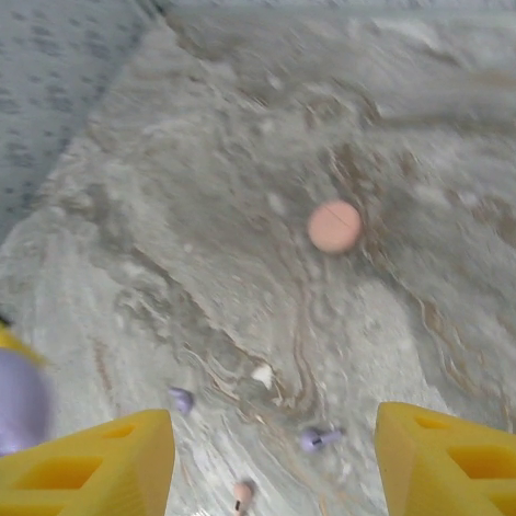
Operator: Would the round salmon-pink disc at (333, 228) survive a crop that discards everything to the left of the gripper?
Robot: yes
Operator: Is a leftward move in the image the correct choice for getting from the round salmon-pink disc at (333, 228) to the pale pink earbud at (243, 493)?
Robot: yes
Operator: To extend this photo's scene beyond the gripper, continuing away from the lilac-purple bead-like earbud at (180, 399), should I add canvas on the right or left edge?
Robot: right
